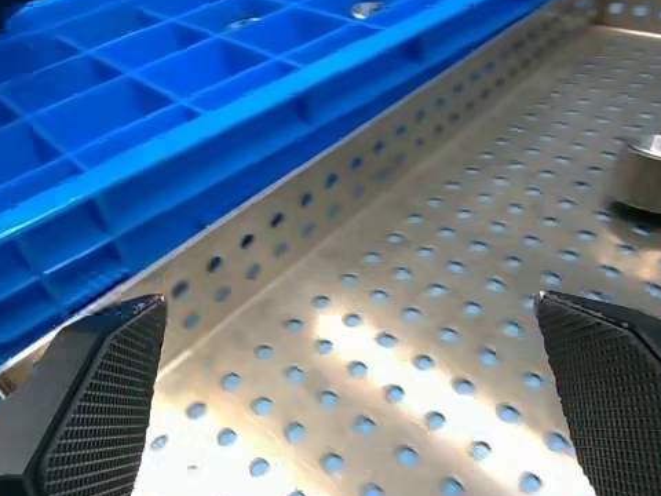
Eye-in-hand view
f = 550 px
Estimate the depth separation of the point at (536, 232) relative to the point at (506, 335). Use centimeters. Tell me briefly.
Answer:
Around 4.0 centimeters deeper.
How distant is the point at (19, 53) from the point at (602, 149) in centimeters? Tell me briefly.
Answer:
Close to 34.3 centimeters.
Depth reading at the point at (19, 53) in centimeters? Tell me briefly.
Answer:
Roughly 32.8 centimeters.
